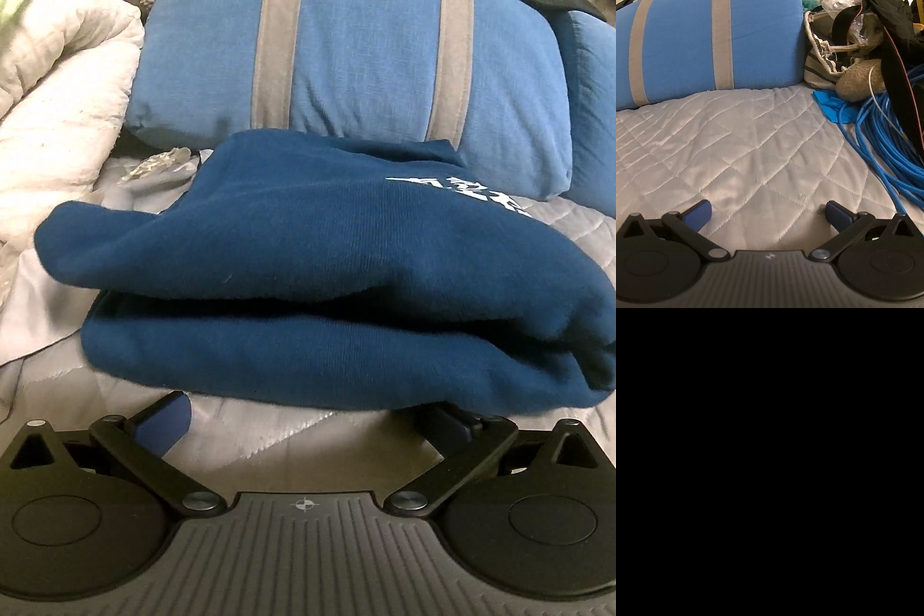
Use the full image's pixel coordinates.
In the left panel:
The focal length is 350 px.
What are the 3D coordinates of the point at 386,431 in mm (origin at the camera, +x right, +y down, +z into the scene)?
(30, 47, 125)

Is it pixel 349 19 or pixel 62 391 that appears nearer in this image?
pixel 62 391

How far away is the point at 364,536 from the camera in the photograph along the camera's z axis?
0.050 meters

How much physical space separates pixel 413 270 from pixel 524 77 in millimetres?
363

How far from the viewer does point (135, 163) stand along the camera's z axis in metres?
0.350

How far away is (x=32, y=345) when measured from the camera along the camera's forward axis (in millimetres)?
140

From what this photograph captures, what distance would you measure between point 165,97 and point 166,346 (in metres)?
0.308

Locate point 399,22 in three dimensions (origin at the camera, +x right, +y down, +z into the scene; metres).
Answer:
(0.095, -0.295, 0.261)

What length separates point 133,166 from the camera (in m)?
0.344

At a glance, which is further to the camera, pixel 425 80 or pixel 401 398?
pixel 425 80

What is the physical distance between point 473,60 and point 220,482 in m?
0.413

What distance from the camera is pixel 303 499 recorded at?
61 mm

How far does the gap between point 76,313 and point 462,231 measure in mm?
185

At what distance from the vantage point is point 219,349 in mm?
121

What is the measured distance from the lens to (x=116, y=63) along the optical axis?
244mm

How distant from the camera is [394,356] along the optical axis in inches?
4.43

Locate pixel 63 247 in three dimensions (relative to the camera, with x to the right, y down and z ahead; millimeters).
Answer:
(-94, -24, 110)

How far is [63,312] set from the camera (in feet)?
0.512

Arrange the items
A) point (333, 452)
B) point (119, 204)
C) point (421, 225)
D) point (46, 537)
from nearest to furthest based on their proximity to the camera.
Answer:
point (46, 537)
point (421, 225)
point (333, 452)
point (119, 204)

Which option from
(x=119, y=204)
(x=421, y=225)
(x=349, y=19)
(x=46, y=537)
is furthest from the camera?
(x=349, y=19)

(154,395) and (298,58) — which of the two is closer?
(154,395)

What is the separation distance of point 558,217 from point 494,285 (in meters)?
0.318

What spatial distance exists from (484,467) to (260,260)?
0.263ft
